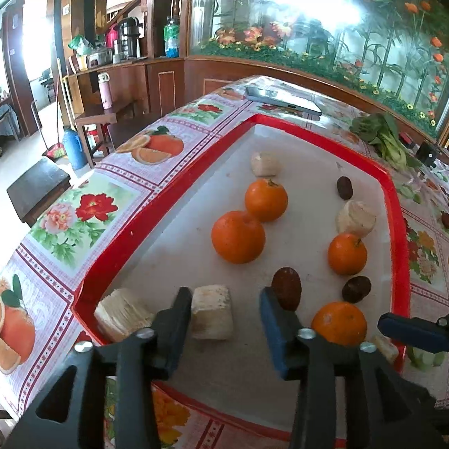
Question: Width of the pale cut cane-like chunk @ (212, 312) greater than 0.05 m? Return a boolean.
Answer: false

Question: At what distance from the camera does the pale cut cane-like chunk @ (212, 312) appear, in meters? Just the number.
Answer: 0.102

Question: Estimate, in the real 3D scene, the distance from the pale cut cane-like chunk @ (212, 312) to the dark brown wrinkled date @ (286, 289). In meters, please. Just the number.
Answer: 0.046

